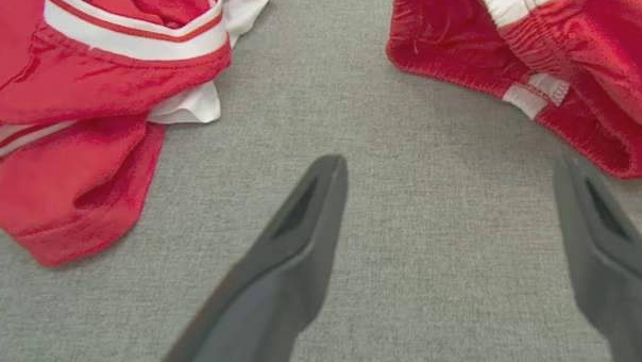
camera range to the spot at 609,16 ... 0.166 m
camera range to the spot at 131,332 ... 0.226 m
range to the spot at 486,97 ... 0.268 m
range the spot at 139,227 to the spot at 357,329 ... 0.111 m
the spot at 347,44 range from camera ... 0.315 m
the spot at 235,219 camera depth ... 0.247 m
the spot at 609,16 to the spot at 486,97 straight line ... 0.103 m
